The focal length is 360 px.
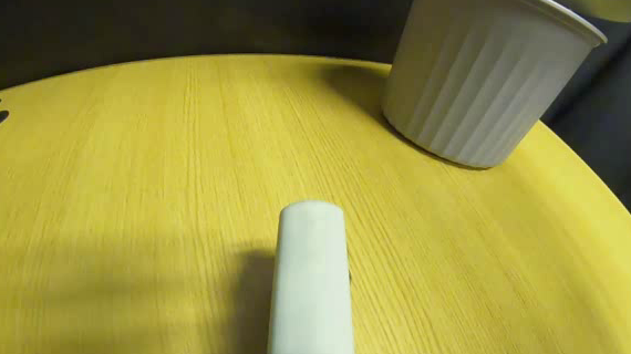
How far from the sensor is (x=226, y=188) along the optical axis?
27.1 cm

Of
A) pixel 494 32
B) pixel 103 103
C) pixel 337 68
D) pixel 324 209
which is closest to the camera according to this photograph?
pixel 324 209

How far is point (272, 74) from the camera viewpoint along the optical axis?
18.29 inches

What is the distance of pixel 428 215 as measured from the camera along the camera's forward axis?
294 mm

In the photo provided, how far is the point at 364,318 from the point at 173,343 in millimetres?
118

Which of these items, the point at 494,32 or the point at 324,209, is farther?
the point at 494,32

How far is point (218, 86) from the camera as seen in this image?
0.41 meters

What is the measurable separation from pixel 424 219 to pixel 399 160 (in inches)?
3.43

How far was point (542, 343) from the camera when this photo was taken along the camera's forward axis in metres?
0.20

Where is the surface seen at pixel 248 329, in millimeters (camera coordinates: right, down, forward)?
(-39, 97, 181)

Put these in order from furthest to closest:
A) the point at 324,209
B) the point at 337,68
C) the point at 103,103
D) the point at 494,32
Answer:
the point at 337,68, the point at 103,103, the point at 494,32, the point at 324,209

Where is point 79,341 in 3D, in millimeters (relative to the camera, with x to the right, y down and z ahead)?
(-140, 97, 151)

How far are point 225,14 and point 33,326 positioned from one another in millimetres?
474

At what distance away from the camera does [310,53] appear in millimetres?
535

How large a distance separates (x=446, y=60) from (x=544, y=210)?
215mm

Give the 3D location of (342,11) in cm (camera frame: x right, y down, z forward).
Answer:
(4.1, -29.2, 48.7)

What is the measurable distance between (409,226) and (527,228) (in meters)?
0.14

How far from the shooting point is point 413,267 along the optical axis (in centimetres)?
24.2

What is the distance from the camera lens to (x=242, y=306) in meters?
0.19

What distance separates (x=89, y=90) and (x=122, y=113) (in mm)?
104

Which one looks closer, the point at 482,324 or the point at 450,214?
the point at 482,324

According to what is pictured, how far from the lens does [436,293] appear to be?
8.92 inches

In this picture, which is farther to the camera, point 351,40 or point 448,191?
point 351,40
